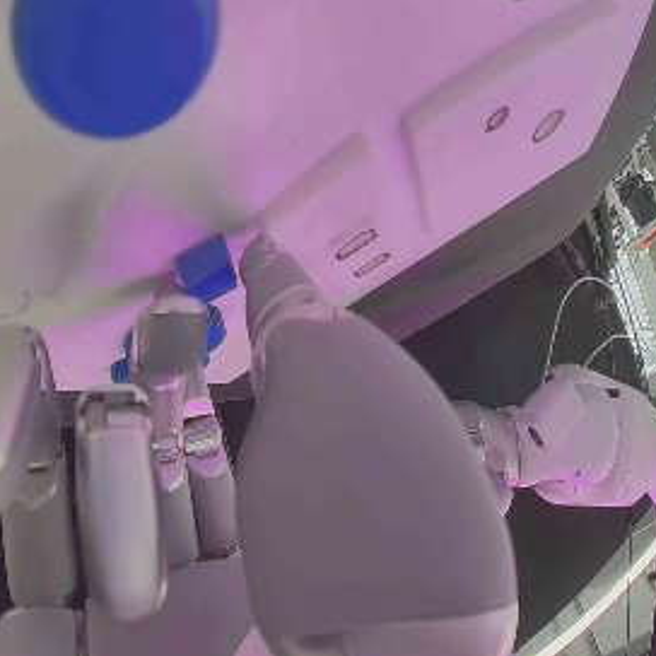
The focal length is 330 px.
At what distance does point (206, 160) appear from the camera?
0.306 feet

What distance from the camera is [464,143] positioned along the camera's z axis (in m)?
0.136

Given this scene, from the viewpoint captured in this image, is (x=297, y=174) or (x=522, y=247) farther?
(x=522, y=247)

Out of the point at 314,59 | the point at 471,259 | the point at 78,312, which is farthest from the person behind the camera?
the point at 471,259

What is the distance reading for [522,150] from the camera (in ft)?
0.545

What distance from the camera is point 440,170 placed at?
0.148m

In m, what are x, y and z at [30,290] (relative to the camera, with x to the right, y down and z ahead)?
(-0.110, -0.014, 0.087)

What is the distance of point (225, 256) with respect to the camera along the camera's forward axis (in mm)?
126

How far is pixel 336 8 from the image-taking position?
0.238 feet

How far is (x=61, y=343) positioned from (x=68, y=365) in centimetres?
2.7

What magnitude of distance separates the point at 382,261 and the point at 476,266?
0.237 metres

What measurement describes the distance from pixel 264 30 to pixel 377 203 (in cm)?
9.2

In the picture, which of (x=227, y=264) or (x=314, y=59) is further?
(x=227, y=264)

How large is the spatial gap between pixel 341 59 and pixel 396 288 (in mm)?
246

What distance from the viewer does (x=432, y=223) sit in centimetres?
19.9

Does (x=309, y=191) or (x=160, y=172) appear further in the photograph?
(x=309, y=191)

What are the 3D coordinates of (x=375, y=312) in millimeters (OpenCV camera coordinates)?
(53, -14, 363)

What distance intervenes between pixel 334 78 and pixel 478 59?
6.3cm

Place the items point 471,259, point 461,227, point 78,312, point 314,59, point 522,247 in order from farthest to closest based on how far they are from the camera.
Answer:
point 522,247, point 471,259, point 461,227, point 78,312, point 314,59

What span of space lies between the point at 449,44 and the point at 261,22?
69 mm

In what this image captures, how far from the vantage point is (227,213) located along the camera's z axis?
0.120m

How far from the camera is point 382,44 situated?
8.8 centimetres

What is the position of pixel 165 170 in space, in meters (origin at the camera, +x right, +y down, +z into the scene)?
(-0.048, -0.040, 0.087)
